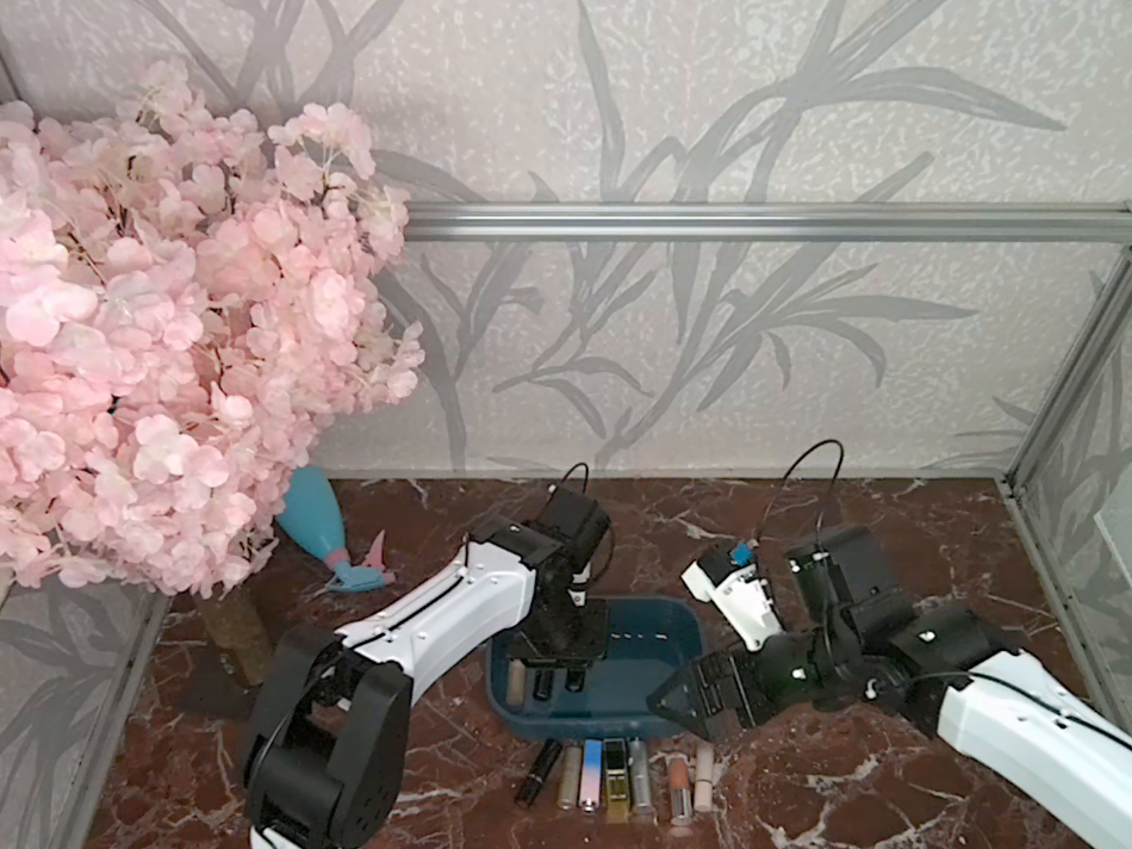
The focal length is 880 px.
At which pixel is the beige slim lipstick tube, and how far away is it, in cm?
(568, 775), 93.7 cm
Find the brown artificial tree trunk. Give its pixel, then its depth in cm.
(232, 619), 91.9 cm
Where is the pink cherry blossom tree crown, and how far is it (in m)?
(128, 400), 0.649 m
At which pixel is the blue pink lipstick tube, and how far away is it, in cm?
(591, 751), 94.8 cm
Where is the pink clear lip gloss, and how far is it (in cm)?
(678, 767), 94.2 cm
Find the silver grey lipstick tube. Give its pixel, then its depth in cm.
(639, 758), 94.4 cm
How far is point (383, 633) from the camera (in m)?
0.59
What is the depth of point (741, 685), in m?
0.69
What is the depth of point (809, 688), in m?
0.67
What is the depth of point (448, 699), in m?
1.01
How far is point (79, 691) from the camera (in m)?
1.02
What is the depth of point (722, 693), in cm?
70.2
